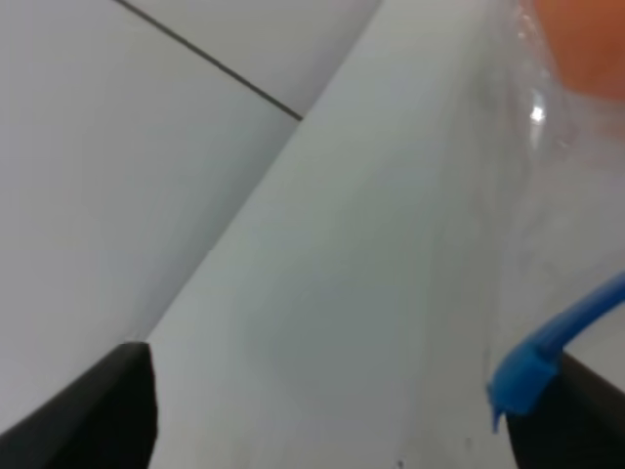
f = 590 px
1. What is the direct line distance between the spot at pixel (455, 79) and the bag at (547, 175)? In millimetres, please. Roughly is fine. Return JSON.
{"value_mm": 64}
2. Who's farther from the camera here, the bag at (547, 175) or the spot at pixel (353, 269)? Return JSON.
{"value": "spot at pixel (353, 269)"}
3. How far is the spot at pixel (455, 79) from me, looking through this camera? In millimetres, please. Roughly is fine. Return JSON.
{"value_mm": 264}
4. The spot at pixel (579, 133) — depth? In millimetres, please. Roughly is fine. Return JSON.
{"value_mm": 222}
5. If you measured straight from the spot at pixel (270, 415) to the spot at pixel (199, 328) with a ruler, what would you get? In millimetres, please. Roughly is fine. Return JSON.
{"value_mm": 79}
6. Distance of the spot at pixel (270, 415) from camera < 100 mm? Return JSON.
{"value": false}
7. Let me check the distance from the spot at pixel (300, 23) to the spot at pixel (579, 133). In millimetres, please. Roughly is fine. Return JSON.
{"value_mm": 163}
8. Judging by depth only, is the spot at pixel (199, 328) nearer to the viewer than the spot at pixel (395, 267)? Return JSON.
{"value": false}
